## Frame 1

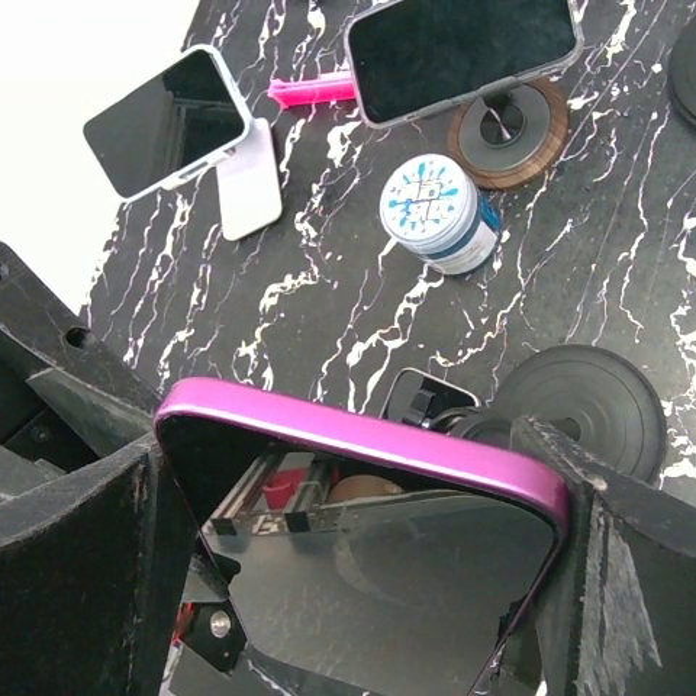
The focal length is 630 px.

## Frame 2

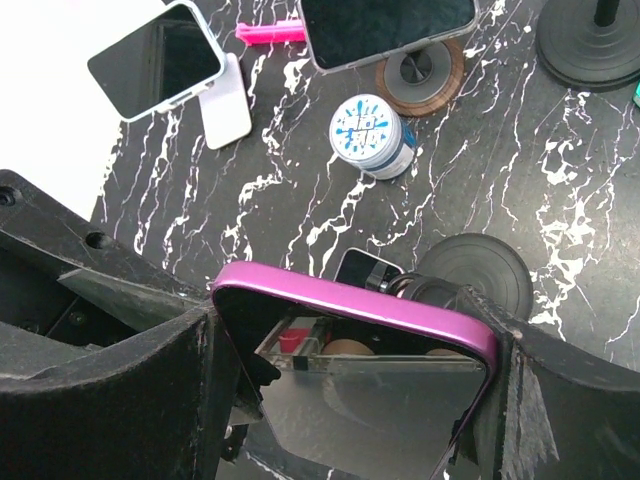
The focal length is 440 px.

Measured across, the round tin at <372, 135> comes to 6.1 cm.
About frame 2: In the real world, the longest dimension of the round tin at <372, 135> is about 8.6 cm.
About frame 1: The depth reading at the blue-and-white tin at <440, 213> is 41.0 cm.
